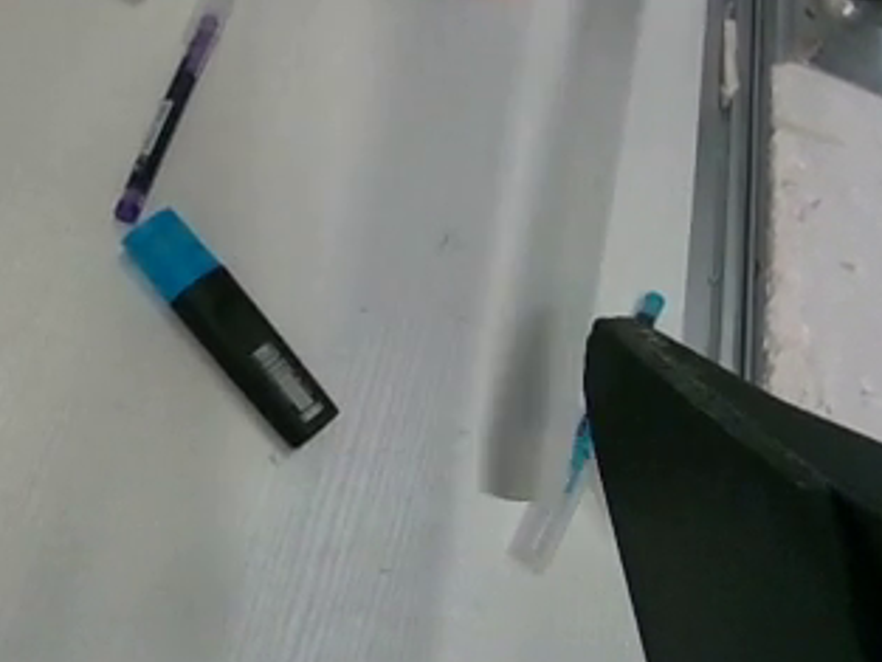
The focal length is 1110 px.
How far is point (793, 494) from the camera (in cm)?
8.9
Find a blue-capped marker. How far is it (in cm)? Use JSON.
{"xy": [187, 274], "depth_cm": 41.9}
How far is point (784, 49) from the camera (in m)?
0.598
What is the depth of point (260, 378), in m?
0.411
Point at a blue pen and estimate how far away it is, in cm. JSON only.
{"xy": [545, 522], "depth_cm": 42.8}
